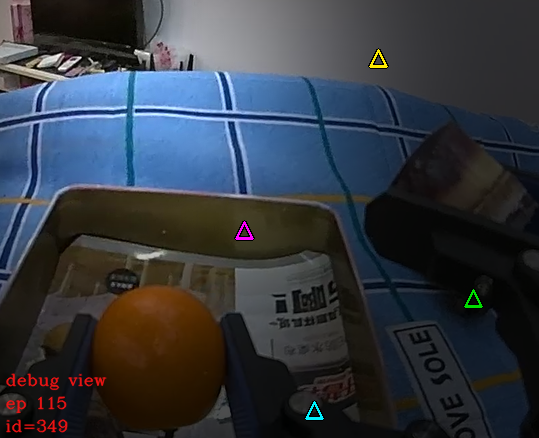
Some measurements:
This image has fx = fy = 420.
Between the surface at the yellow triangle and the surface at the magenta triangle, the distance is 125.8 cm.
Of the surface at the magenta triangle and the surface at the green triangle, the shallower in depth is the surface at the green triangle.
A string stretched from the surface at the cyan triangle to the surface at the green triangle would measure 4.3 cm.
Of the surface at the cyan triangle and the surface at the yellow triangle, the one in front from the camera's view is the surface at the cyan triangle.
